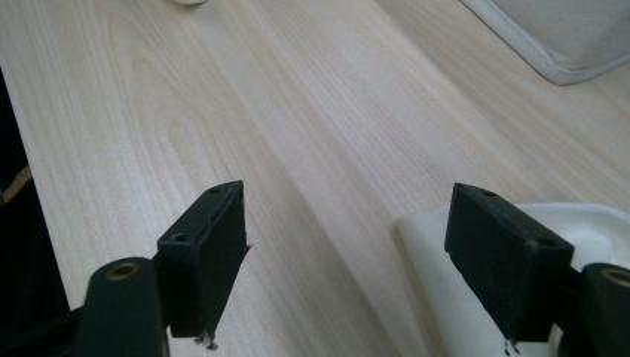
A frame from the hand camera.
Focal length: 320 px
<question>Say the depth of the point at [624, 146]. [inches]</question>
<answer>5.5 in.</answer>
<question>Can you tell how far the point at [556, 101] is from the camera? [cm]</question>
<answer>15.1 cm.</answer>
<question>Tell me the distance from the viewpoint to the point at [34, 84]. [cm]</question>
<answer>17.9 cm.</answer>
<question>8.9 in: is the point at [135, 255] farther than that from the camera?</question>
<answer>No.</answer>
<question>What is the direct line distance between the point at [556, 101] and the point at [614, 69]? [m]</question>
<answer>0.035 m.</answer>
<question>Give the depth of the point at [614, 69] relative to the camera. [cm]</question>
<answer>15.5 cm.</answer>
